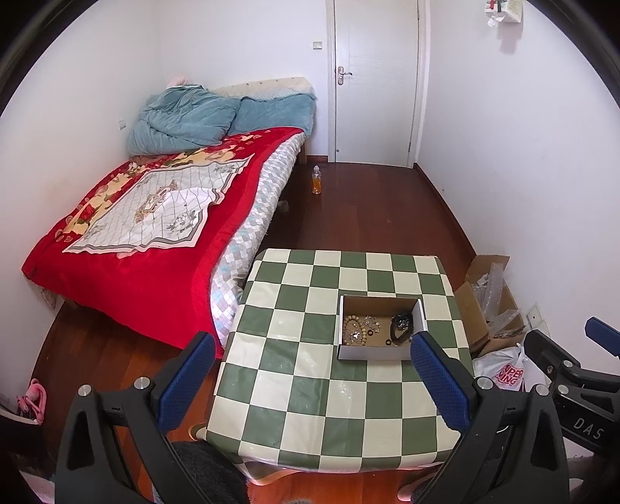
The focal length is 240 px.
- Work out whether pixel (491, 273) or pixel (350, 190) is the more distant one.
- It would be pixel (350, 190).
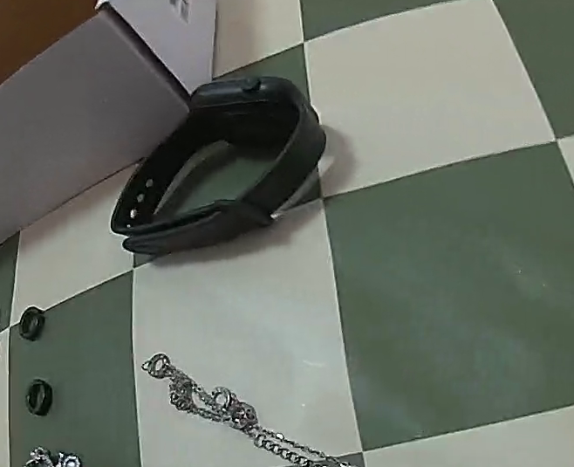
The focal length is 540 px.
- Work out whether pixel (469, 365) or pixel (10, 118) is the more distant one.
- It would be pixel (10, 118).
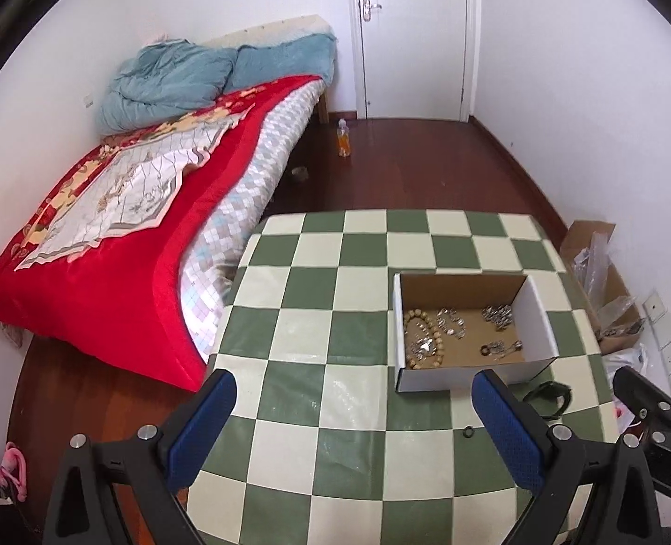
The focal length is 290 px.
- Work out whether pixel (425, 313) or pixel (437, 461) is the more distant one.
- It would be pixel (425, 313).
